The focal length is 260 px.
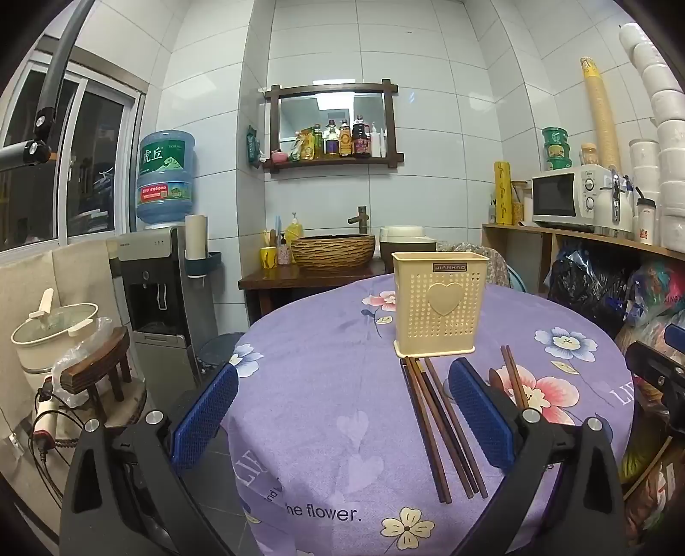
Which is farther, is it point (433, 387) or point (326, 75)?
point (326, 75)

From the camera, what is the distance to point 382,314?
1.850 ft

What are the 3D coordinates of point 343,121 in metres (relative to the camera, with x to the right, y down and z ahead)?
(0.003, -0.929, 1.262)

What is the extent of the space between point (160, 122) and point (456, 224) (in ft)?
5.721

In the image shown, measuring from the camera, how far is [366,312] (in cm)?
58.6

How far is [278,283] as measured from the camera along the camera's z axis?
40.42 inches

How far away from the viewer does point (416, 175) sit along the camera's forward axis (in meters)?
1.352

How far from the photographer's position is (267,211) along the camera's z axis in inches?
55.43

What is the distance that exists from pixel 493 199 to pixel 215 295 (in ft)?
5.358

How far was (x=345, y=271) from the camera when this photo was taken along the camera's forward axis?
1079 millimetres

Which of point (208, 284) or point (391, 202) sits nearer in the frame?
point (208, 284)

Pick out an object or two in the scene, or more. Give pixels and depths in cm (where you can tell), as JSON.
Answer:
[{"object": "microwave", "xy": [570, 197]}, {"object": "washbasin counter", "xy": [289, 276], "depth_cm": 106.0}, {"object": "cream perforated utensil holder", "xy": [436, 303], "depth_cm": 36.1}, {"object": "water dispenser", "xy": [163, 274]}, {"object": "round purple floral table", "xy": [326, 385], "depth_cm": 32.7}, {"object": "pot", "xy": [56, 325]}]

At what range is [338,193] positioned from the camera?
1.385 m

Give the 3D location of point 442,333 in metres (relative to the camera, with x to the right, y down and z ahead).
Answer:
(0.150, 0.070, 0.376)

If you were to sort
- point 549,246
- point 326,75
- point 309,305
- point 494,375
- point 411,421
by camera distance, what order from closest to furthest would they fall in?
point 411,421 < point 494,375 < point 309,305 < point 549,246 < point 326,75

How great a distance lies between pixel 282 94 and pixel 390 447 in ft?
5.449

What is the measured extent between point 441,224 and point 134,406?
62.01 inches

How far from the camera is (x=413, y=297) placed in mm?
361
